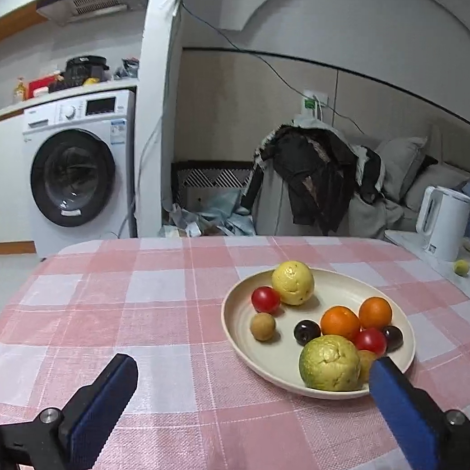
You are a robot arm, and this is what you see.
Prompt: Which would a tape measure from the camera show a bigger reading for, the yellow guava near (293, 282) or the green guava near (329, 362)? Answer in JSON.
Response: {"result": "the yellow guava"}

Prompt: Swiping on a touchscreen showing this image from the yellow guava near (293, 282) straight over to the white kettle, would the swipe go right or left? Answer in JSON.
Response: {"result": "right"}

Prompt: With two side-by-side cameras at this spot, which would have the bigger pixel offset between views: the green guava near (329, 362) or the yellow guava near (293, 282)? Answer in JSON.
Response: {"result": "the green guava"}

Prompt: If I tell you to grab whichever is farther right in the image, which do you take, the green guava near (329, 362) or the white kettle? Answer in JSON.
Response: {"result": "the white kettle"}

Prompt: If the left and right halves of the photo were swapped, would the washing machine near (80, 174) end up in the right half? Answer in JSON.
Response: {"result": "yes"}

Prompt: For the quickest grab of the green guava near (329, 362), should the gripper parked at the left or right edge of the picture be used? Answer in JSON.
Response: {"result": "right"}

